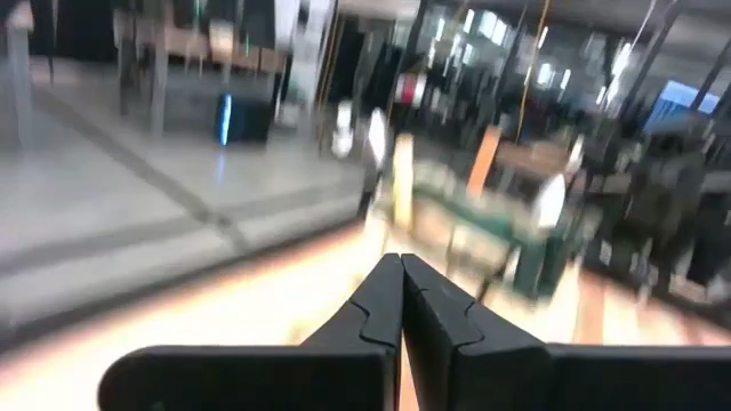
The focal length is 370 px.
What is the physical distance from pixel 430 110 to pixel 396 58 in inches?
29.76

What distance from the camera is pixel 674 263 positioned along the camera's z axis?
0.66 meters

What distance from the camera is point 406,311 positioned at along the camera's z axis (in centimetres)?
8.7

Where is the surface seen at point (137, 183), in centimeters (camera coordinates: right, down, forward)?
(-167.8, -19.4, 266.7)

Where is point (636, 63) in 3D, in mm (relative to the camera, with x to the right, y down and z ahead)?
(2544, -1389, 3462)

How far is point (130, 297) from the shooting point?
318mm

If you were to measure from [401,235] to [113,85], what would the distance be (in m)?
4.99

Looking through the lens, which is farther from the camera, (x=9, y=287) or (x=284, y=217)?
(x=284, y=217)

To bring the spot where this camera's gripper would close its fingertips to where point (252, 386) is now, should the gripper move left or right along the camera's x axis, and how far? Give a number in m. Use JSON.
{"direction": "left", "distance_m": 0.021}

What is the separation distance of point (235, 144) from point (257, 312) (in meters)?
3.91

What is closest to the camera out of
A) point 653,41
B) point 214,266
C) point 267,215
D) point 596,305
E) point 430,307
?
point 430,307

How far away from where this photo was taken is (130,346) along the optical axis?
289 mm

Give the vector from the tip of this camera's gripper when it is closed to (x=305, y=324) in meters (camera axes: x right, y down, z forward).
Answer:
(-0.072, 0.094, 0.253)

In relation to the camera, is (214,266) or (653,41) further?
(653,41)

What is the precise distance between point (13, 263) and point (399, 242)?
2035 millimetres

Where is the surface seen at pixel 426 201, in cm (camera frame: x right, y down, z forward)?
(5.9, -0.8, 37.6)

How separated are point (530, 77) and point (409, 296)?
440.9 centimetres

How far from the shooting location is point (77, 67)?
396.2cm

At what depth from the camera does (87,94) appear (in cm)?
406.4

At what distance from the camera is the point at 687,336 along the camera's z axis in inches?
21.69

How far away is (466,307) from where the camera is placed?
71 mm

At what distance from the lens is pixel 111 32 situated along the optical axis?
12.955 ft

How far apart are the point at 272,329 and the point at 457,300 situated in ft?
1.00

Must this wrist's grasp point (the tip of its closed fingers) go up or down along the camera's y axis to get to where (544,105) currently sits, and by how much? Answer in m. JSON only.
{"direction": "up", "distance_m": 1.117}

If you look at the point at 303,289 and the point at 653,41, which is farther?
the point at 653,41

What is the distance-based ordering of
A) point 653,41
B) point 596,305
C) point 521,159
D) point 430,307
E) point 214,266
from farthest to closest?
point 653,41 > point 521,159 > point 596,305 > point 214,266 > point 430,307

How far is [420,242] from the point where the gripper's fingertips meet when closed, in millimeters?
268
